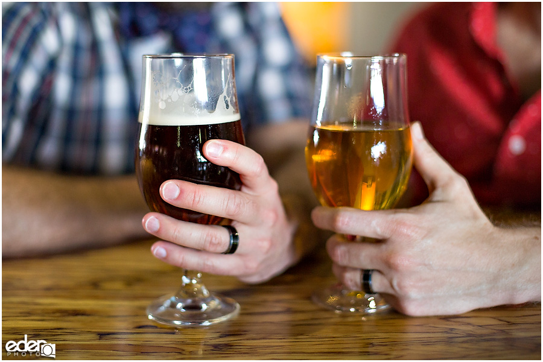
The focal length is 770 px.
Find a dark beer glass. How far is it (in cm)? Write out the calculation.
Position in the image: (179, 155)
Edge pixels: (184, 57), (189, 324)
Size in pixels = √((189 - 184)² + (324 - 57)²) = 267 px
Actual size ≈ 18.4 cm
Depth = focal length × actual size / size in pixels = 770 × 18.4 / 267 = 53.1 cm
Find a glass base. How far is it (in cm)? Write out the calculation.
Position in the image: (192, 310)
Edge pixels: (146, 311), (238, 309)
Size in pixels = √((238 - 146)² + (311 - 309)²) = 92 px
Actual size ≈ 6.5 cm
Depth = focal length × actual size / size in pixels = 770 × 6.5 / 92 = 54.4 cm
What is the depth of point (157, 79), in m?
0.53
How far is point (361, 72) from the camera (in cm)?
54.8
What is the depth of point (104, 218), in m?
0.72
